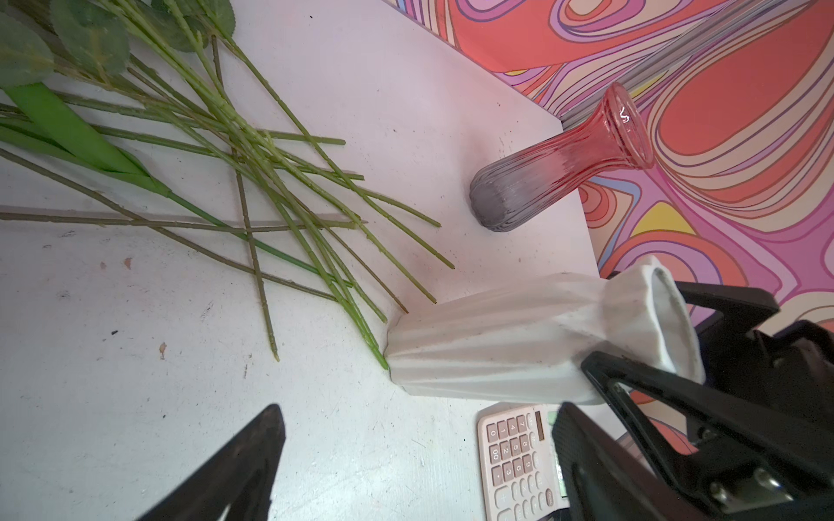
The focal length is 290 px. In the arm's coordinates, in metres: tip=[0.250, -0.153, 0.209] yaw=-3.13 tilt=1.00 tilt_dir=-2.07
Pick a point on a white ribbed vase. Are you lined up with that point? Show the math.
White ribbed vase: pixel (487, 347)
Spot straight below the gripper: (271, 393)
Error right in the picture ≈ 0.098 m
Error up in the picture ≈ 0.030 m
Picture right, in the arm's axes = (cos(yaw), sin(yaw)) = (cos(-3.13), sin(-3.13)) = (-1.000, -0.012)
Picture up, in the arm's axes = (-sin(yaw), cos(yaw)) = (0.012, -1.000)
Move = error right × picture right + error up × picture up = 0.098 × (-1.000, -0.012) + 0.030 × (0.012, -1.000) = (-0.098, -0.031) m
Target = tip + move = (0.250, -0.153) + (-0.098, -0.031) = (0.152, -0.184) m
Distance to move = √((-0.098)² + (-0.031)²) = 0.103 m
Lined up (within 0.02 m)? 0.103 ≥ 0.02, so no
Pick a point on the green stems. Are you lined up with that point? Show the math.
Green stems: pixel (270, 180)
Spot straight below the gripper: (271, 393)
Error right in the picture ≈ -0.031 m
Error up in the picture ≈ 0.179 m
Picture right, in the arm's axes = (cos(yaw), sin(yaw)) = (cos(-3.13), sin(-3.13)) = (-1.000, -0.012)
Picture up, in the arm's axes = (-sin(yaw), cos(yaw)) = (0.012, -1.000)
Move = error right × picture right + error up × picture up = -0.031 × (-1.000, -0.012) + 0.179 × (0.012, -1.000) = (0.033, -0.179) m
Target = tip + move = (0.250, -0.153) + (0.033, -0.179) = (0.283, -0.332) m
Distance to move = √(0.033² + (-0.179)²) = 0.182 m
Lined up (within 0.02 m)? 0.182 ≥ 0.02, so no
